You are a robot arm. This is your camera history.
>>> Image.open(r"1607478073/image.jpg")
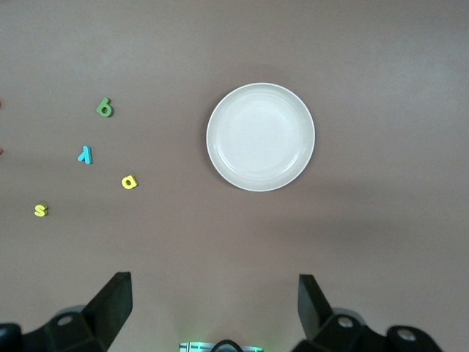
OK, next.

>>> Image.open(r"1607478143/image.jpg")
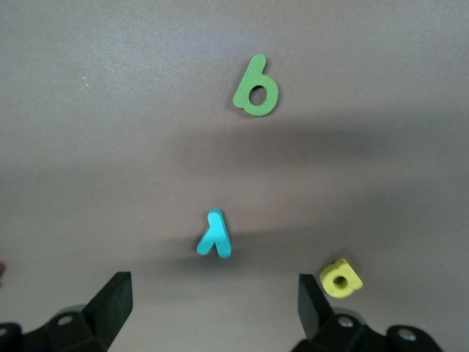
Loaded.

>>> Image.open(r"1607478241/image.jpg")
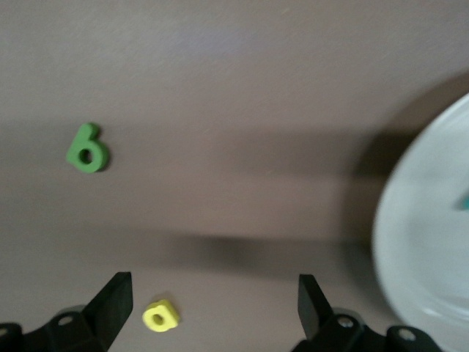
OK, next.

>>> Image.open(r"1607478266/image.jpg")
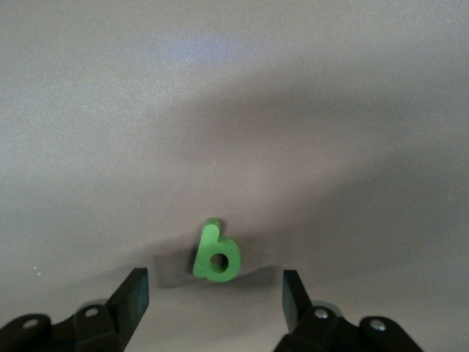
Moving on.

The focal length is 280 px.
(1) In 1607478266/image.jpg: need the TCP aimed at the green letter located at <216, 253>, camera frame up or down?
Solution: Up
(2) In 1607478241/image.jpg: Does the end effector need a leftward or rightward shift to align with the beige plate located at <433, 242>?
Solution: Right
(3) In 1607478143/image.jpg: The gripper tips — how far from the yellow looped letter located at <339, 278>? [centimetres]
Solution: 9.9 centimetres
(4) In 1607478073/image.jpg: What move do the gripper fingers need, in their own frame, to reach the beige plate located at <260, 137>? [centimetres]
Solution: 6.0 centimetres right, 9.1 centimetres up and 38.7 centimetres forward
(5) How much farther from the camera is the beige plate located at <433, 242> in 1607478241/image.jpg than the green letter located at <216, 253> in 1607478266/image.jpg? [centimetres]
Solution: 4.0 centimetres
